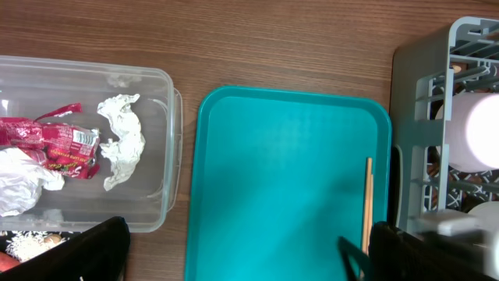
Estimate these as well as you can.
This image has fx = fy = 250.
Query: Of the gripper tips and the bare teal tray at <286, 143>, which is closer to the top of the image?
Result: The bare teal tray at <286, 143>.
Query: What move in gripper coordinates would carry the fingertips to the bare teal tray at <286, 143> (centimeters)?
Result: 5.6 centimeters right, then 10.6 centimeters down, then 28.8 centimeters forward.
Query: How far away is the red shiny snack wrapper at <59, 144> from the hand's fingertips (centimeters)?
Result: 36.6 centimeters.
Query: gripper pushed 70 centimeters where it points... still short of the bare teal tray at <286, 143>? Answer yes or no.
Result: No.
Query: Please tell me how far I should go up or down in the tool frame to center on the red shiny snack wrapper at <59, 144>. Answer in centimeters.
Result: 8.5 centimeters down.
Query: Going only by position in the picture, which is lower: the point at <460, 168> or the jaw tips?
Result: The jaw tips.
